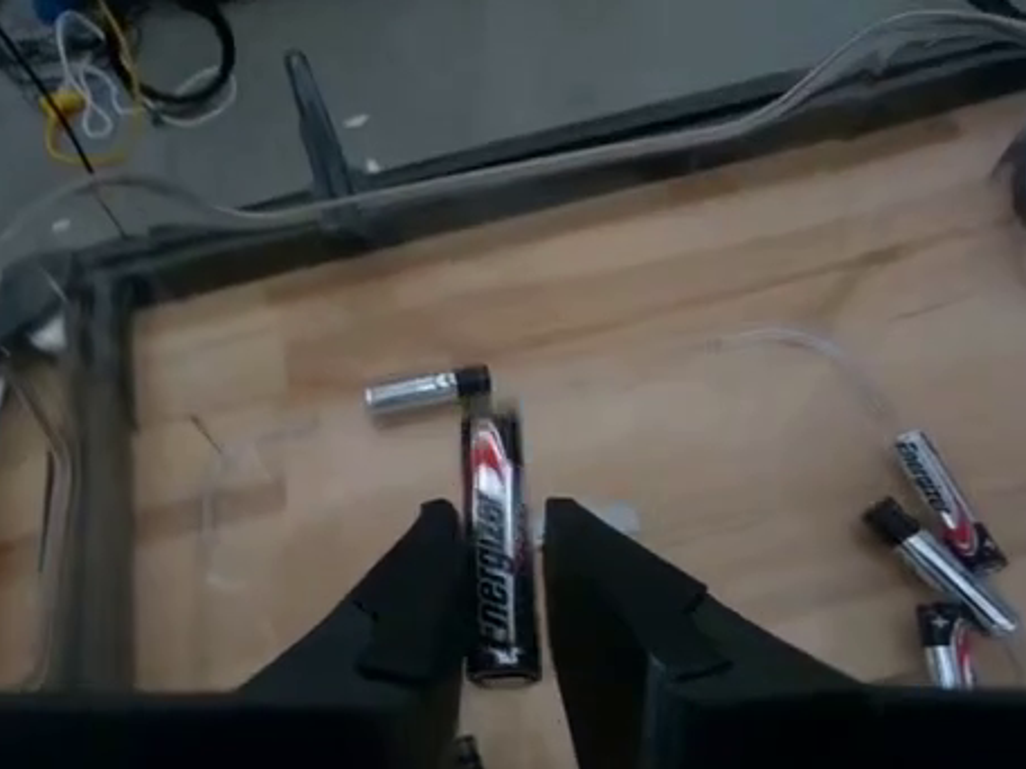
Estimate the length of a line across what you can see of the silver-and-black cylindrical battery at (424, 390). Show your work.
True span ≈ 4.4 cm
Edge pixels: (365, 403), (488, 378)
Span in pixels = √((488 - 365)² + (403 - 378)²) = 126 px
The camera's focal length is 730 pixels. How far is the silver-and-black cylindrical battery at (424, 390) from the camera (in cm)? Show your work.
Depth = focal length × true span / span in pixels = 730 × 4.4 / 126 = 25.5 cm
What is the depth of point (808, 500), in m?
0.224
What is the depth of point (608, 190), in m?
0.304
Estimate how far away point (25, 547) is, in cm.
24.5
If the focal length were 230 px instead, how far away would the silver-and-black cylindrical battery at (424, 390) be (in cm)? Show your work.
Depth = focal length × true span / span in pixels = 230 × 4.4 / 126 = 8.0 cm
